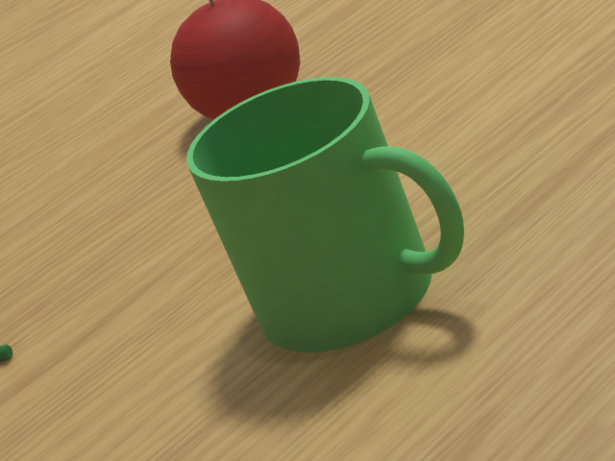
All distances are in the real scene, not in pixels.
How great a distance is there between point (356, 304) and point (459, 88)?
22.9 cm

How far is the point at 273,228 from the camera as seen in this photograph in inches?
22.09

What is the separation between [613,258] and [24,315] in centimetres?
32.1

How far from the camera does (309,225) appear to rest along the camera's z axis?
0.559 meters

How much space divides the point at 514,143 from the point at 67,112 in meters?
0.385

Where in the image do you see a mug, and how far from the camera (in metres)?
(320, 213), 0.558 metres

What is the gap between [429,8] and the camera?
0.885 metres

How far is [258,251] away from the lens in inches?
22.53

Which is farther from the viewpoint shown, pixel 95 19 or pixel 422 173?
pixel 95 19

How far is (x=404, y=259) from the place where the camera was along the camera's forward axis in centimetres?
58.5

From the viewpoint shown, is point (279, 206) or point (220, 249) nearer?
point (279, 206)

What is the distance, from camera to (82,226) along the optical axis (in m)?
0.788

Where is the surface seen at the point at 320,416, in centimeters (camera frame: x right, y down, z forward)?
(0.5, 7.8, 55.5)

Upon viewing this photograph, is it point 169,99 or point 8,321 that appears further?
point 169,99

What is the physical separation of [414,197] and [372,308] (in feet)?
0.370

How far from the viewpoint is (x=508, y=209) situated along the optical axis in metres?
0.640

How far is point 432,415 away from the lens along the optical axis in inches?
20.89

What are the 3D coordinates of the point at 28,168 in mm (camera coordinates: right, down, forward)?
(-187, -41, 892)
